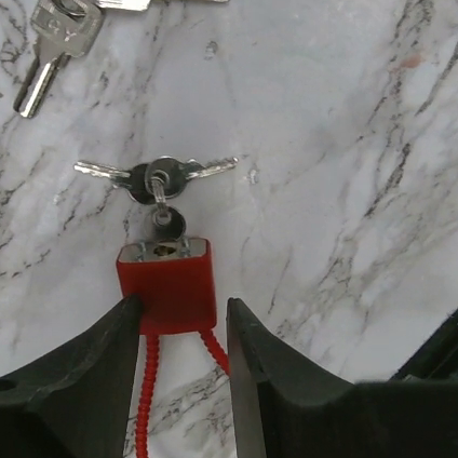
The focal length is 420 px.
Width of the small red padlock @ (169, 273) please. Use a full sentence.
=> The width of the small red padlock @ (169, 273) is 3 centimetres.
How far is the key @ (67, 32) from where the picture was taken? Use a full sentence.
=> From the viewpoint of this photo, the key @ (67, 32) is 13 centimetres away.
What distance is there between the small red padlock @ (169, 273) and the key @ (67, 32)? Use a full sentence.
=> The vector from the small red padlock @ (169, 273) to the key @ (67, 32) has a length of 8 centimetres.
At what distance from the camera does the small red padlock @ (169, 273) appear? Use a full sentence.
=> The z-distance from the camera to the small red padlock @ (169, 273) is 15 centimetres.
